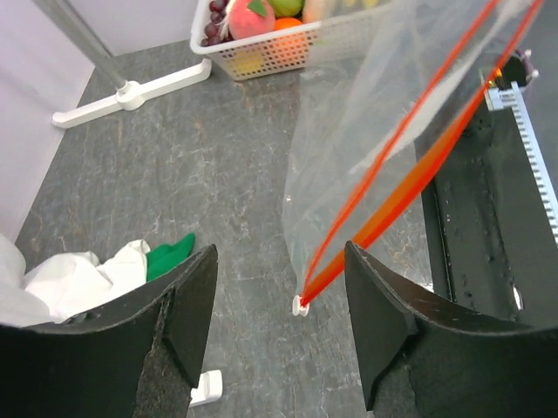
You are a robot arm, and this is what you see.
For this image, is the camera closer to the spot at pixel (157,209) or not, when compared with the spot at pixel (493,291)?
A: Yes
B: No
B: No
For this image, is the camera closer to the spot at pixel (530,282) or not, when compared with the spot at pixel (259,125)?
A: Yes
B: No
A: Yes
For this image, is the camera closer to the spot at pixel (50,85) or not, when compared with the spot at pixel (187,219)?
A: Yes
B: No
B: No
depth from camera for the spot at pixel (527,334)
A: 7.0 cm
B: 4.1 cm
B: 4.1 cm
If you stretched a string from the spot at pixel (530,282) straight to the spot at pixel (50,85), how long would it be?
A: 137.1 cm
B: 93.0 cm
B: 93.0 cm
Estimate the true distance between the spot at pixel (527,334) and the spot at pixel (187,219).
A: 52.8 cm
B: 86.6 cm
A: 52.8 cm
